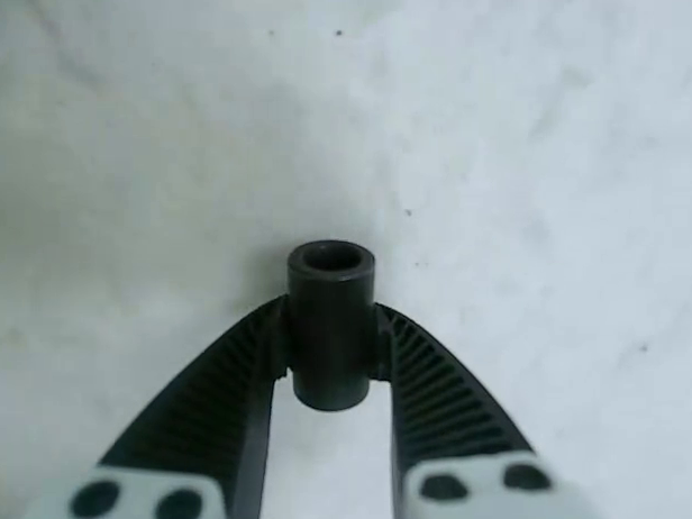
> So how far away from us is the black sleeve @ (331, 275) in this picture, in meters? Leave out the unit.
0.110
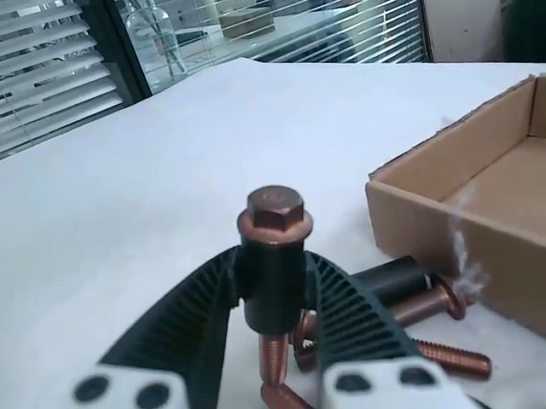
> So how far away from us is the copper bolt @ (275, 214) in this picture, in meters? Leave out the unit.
0.104
